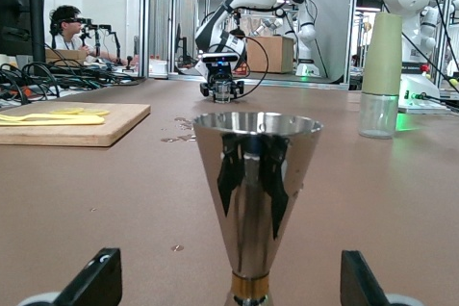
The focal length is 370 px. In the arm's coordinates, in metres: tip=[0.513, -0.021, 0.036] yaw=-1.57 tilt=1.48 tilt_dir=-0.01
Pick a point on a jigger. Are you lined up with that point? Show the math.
Jigger: pixel (255, 209)
Where the gripper would land, going straight down: (232, 256)
Error right in the image ≈ 0.008 m
Error up in the image ≈ -0.029 m, after correcting for the viewing angle (in raw pixels, the point is above the landing spot)
Image right, in the arm's axes = (cos(yaw), sin(yaw)) = (cos(-1.57), sin(-1.57)) = (0.001, -1.000)
Image up, in the arm's axes = (-sin(yaw), cos(yaw)) = (1.000, 0.001)
Move = error right × image right + error up × image up = 0.008 × (0.001, -1.000) + (-0.029) × (1.000, 0.001) = (-0.029, -0.008) m
Target = tip + move = (0.513, -0.021) + (-0.029, -0.008) = (0.484, -0.029) m
Length of the move = √((-0.029)² + (-0.008)²) = 0.030 m
Lined up (within 0.02 m)? 0.030 ≥ 0.02, so no
